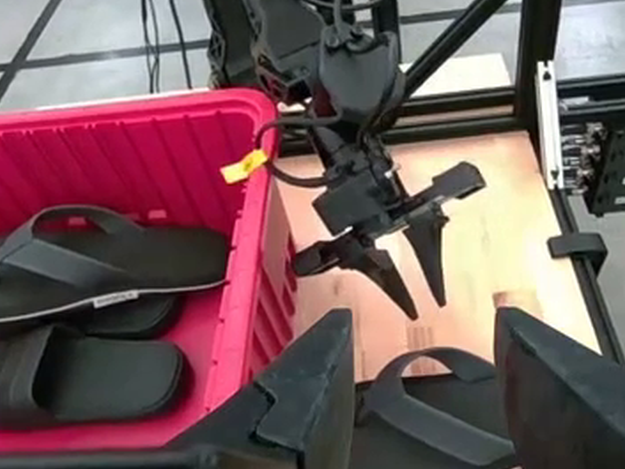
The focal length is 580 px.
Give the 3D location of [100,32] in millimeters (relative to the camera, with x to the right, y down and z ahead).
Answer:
(-1049, -1006, 2947)

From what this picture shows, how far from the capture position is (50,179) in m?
0.638

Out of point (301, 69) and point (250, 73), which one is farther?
point (250, 73)

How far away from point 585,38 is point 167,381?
241.2cm

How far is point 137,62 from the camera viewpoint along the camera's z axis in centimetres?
273.1

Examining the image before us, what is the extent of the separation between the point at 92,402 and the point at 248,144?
288 mm

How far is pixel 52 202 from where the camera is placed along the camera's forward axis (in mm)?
663

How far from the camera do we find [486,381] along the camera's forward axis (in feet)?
1.686

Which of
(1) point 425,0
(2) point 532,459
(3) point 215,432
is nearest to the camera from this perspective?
(3) point 215,432

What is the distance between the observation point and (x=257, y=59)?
524mm

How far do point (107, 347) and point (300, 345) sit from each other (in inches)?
22.00

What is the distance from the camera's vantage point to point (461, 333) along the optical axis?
575 millimetres

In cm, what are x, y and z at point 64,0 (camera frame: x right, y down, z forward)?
(-133.8, -127.2, 322.9)

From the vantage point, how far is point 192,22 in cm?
289.0

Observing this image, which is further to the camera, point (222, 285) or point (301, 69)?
point (222, 285)

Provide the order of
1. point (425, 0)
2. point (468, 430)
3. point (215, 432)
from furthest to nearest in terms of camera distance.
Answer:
point (425, 0), point (468, 430), point (215, 432)

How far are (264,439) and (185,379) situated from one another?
1.795 feet

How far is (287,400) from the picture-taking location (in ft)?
0.228

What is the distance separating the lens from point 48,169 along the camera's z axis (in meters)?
0.625

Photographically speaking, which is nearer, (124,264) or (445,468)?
(445,468)

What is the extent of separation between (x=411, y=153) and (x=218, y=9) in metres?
0.296

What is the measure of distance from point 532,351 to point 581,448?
17 mm

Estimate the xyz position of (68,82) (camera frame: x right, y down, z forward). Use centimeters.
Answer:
(-109.9, -69.2, 270.2)
